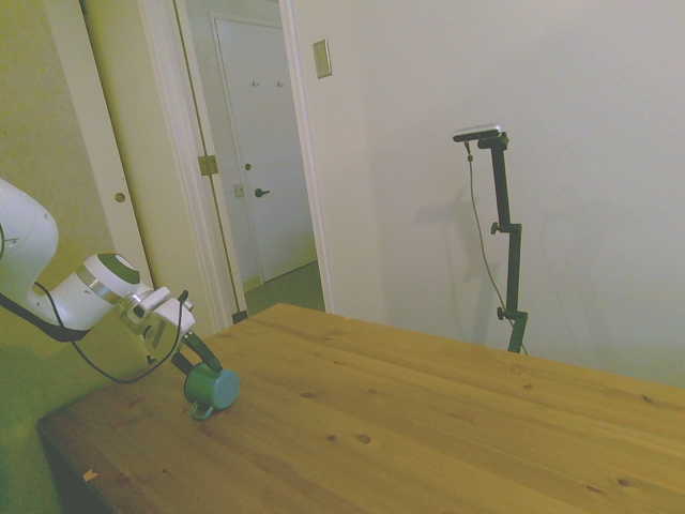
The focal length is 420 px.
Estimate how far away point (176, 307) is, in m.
0.820
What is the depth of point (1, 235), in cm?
45.1
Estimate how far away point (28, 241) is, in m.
0.556
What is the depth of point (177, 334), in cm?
82.7
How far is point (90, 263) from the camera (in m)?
0.768
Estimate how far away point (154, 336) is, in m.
0.888
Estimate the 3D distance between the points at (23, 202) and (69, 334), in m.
0.301
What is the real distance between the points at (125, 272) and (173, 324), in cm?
13.2
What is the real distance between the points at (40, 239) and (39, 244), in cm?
0.8
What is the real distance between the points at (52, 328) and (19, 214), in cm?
27.3
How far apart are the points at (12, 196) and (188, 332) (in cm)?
39.7
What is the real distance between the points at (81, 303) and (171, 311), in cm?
15.0
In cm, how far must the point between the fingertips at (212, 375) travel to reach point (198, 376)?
4.6
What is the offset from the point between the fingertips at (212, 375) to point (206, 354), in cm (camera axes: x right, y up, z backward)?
-0.1, 5.1, 3.7
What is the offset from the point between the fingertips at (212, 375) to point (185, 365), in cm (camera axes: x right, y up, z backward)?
-6.5, 1.4, -2.5
